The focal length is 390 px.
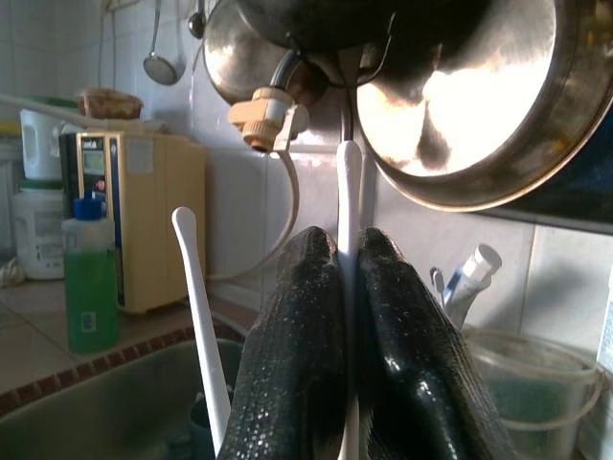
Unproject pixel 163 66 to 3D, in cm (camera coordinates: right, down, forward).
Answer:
(-27.4, -29.6, 72.3)

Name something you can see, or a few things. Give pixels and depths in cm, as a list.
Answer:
- white brush handle (349, 201): 8.4 cm

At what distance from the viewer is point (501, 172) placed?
0.366 metres

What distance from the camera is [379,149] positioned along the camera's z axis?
17.63 inches

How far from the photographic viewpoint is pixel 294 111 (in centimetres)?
34.4

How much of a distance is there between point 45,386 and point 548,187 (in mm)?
578

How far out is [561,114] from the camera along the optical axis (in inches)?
12.71

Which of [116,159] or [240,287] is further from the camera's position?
[240,287]

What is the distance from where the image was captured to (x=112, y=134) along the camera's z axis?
1.808 ft

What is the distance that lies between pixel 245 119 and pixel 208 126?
36.7 centimetres

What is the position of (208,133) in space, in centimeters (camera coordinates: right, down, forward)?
(-18.2, -16.4, 69.9)

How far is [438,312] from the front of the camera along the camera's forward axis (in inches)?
2.50

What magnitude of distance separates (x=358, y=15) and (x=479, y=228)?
0.878ft

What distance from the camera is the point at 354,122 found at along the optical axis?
1.647 ft

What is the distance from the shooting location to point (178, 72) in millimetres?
731

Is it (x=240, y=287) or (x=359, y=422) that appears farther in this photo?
(x=240, y=287)

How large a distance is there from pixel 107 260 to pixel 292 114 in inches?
12.98

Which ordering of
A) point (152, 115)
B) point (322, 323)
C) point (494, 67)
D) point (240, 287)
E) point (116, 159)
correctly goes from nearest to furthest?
point (322, 323) → point (494, 67) → point (116, 159) → point (240, 287) → point (152, 115)
